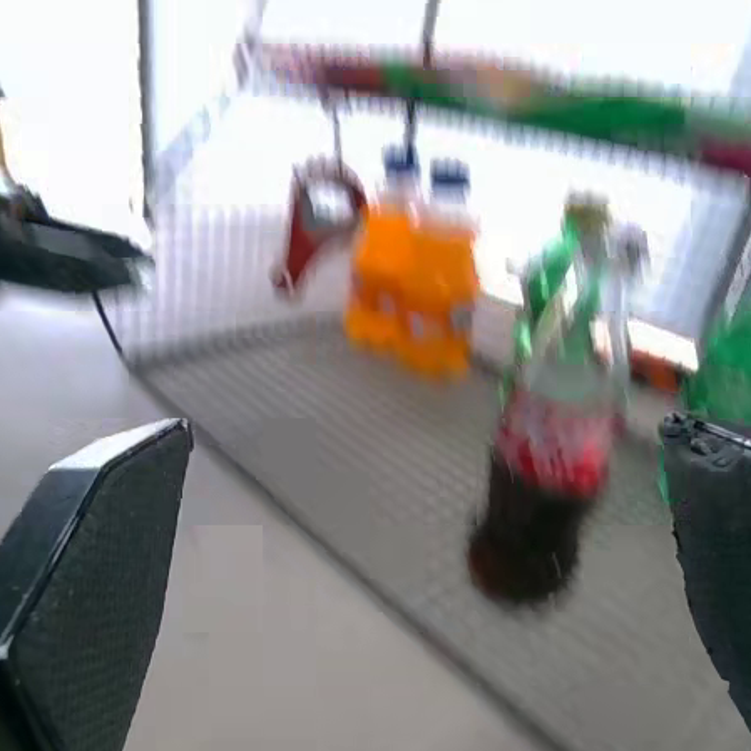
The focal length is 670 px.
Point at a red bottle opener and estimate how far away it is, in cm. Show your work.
Location: (311, 231)
Edge pixels: (291, 224), (350, 237)
Size in pixels = sqrt((350 - 291)^2 + (237 - 224)^2) = 60 px
Actual size: about 3.8 cm
Distance = focal length * actual size / size in pixels = 670 * 3.8 / 60 = 42.4 cm
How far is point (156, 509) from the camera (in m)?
0.088
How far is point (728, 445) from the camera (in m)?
0.082
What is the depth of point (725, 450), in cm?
8.3
